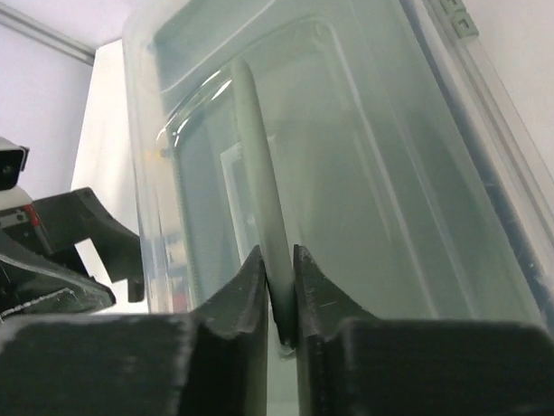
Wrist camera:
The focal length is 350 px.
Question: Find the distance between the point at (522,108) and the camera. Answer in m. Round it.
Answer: 0.29 meters

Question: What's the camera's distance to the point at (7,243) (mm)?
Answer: 265 millimeters

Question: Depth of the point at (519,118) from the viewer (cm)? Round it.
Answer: 29 centimeters

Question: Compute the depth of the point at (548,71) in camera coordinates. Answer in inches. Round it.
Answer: 11 inches

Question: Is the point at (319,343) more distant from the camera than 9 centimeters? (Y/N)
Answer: N

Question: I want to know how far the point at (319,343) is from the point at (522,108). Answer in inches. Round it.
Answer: 13 inches

